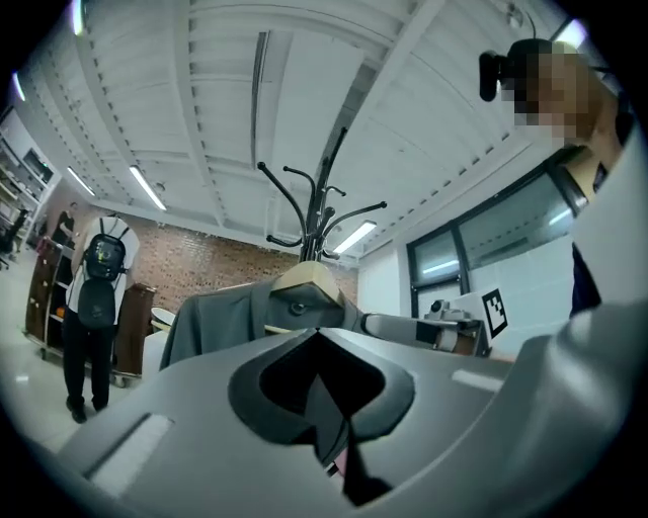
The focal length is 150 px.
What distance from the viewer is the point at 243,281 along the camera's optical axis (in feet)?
9.525

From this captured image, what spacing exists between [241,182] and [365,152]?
1873 mm

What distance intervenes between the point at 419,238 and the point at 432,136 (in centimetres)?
179.9

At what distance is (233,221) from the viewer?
323.0 cm

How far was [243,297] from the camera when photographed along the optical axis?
0.792 feet

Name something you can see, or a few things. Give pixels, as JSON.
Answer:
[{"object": "hanger", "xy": [310, 279]}]

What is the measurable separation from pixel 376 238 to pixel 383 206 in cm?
297.0

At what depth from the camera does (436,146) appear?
1.234 metres

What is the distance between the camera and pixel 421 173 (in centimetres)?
162.0

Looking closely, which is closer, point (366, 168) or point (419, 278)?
point (366, 168)

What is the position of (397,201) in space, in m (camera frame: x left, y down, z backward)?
(-1.217, -0.860, -2.171)

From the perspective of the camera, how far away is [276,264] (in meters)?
3.247

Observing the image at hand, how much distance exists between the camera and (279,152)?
1.311 m

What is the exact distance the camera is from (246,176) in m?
2.036

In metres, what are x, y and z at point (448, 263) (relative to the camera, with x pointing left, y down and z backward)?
(-1.953, 0.106, -1.930)

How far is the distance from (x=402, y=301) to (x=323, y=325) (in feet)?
8.345

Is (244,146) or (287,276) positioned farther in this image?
(244,146)

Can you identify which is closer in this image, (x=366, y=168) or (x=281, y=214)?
(x=366, y=168)
